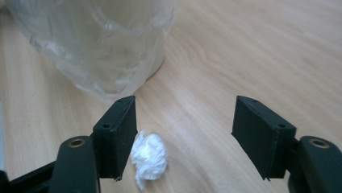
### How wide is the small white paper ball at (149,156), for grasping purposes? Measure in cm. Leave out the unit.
3.2

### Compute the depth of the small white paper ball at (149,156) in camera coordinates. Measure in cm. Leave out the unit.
14.6

